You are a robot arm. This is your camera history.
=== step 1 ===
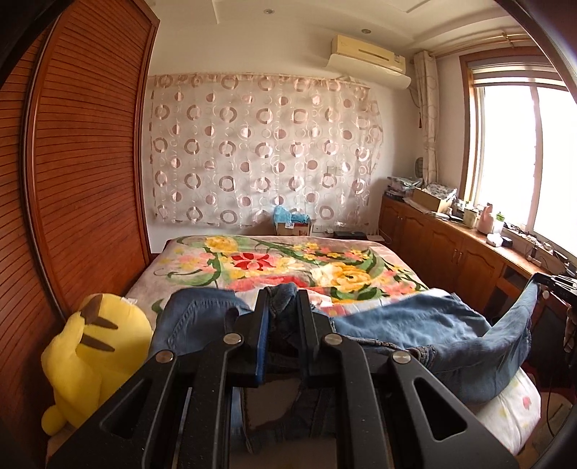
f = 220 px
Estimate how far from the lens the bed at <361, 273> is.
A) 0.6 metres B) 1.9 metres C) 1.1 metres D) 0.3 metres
C) 1.1 metres
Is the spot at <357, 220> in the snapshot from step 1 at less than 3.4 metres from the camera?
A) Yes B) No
A) Yes
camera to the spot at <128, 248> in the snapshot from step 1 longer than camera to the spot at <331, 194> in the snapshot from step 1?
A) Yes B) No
B) No
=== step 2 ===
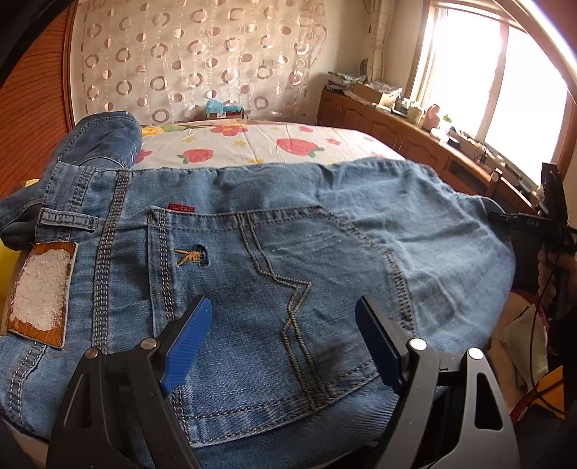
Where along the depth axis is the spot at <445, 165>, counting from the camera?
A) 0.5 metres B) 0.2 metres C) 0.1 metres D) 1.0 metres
D) 1.0 metres
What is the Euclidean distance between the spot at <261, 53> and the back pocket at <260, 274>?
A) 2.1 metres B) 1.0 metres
A) 2.1 metres
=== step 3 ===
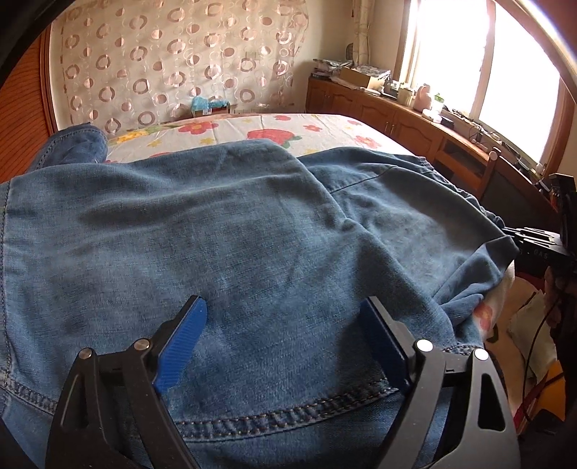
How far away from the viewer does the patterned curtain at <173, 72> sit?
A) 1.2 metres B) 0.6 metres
A) 1.2 metres
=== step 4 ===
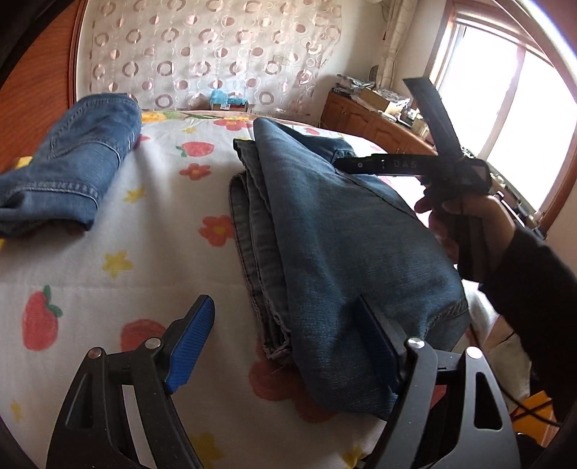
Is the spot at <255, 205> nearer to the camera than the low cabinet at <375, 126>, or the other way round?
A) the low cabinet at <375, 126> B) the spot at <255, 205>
B) the spot at <255, 205>
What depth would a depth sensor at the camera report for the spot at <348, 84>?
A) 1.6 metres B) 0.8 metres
A) 1.6 metres
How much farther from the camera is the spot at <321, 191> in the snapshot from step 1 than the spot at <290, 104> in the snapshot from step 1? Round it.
0.3 metres.
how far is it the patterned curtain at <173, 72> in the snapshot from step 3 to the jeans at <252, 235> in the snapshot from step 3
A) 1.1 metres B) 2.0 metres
B) 2.0 metres
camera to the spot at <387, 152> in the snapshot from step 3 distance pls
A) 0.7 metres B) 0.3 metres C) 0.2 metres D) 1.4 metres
B) 0.3 metres
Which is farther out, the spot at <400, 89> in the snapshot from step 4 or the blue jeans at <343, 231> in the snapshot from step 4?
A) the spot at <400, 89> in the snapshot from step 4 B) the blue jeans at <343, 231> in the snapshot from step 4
A) the spot at <400, 89> in the snapshot from step 4
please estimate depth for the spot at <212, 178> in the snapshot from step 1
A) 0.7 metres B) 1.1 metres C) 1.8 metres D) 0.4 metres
C) 1.8 metres
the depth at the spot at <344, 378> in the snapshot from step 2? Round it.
0.1 metres.
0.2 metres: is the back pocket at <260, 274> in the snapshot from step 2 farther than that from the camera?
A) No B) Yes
A) No
